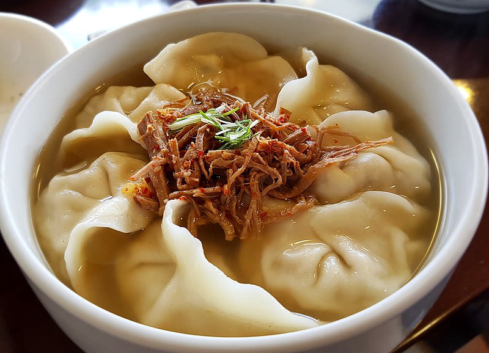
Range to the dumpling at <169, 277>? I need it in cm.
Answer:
28 centimeters
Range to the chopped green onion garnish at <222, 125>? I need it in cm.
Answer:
29 centimeters
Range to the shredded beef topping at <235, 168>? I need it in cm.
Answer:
28 centimeters
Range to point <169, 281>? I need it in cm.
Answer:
27 centimeters
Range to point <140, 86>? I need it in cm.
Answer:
34 centimeters
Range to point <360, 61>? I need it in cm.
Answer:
33 centimeters
